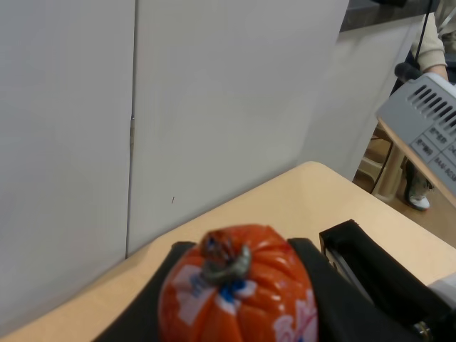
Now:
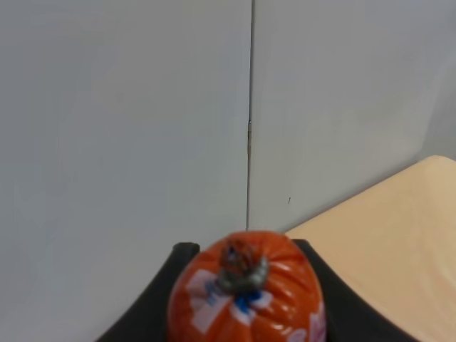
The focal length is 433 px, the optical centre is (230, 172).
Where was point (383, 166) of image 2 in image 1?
[265, 169]
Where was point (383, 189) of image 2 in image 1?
[264, 191]
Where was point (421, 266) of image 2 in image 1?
hidden
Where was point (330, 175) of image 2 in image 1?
[214, 176]
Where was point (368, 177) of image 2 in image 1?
[251, 179]
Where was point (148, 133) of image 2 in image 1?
[14, 123]
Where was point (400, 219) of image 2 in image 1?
[277, 219]
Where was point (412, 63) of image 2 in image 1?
[292, 74]
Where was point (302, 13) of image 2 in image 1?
[188, 13]
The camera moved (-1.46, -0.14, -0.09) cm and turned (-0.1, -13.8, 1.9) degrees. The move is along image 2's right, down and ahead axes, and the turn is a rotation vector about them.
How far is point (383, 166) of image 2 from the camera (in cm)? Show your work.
In image 1: (265, 169)
Lens distortion: small
Corrected for the turn = (265, 169) rotated by (0.1, 13.8, -1.9) degrees = (374, 165)
Disparity in x = 374 - 383 = -9 px, too small to triangulate
Estimated depth ~ 75.5 cm
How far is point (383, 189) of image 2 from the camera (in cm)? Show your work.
In image 1: (264, 191)
Lens distortion: small
Corrected for the turn = (264, 191) rotated by (0.1, 13.8, -1.9) degrees = (374, 188)
Disparity in x = 374 - 383 = -9 px, too small to triangulate
Estimated depth ~ 73.4 cm
